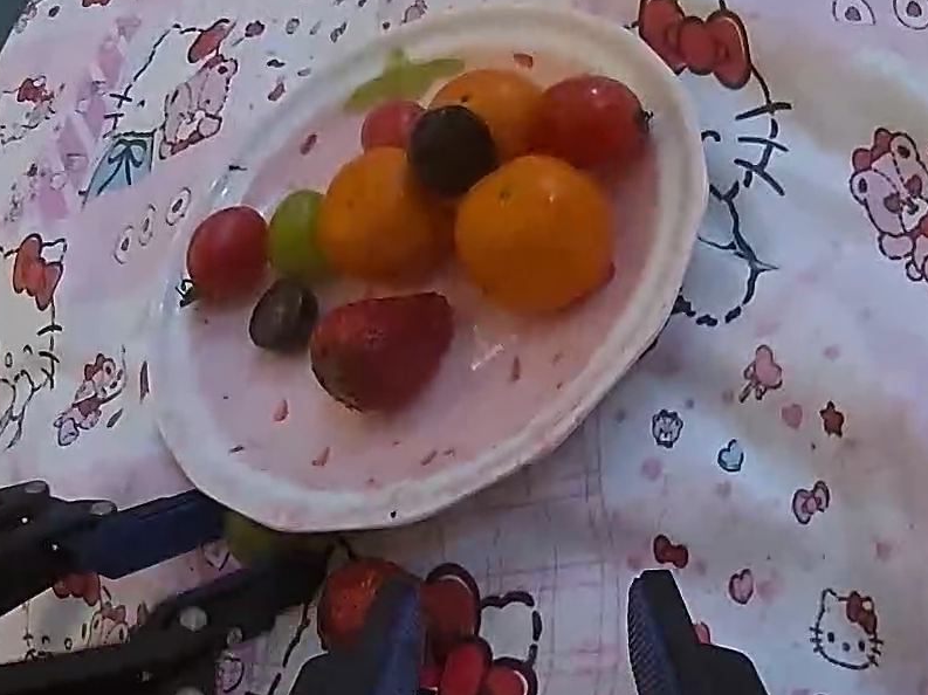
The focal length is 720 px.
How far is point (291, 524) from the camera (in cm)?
18.1
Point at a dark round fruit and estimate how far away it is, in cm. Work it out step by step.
Position in the image: (449, 148)
Endpoints: (414, 176), (483, 121)
Apparent size = sqrt((483 - 414)^2 + (176 - 121)^2) = 88 px
Actual size ≈ 2.5 cm
Depth = focal length * actual size / apparent size = 720 * 2.5 / 88 = 20.5 cm
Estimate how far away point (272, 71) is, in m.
0.292
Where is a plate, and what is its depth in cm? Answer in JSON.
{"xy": [248, 421], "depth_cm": 22.7}
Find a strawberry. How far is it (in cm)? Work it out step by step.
Position in the image: (378, 353)
Endpoints: (310, 362), (446, 348)
Apparent size = sqrt((446 - 310)^2 + (362 - 348)^2) = 137 px
Actual size ≈ 4.0 cm
Depth = focal length * actual size / apparent size = 720 * 4.0 / 137 = 21.0 cm
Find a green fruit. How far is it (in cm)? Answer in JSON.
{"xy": [294, 253], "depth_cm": 23.5}
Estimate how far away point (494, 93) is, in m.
0.208
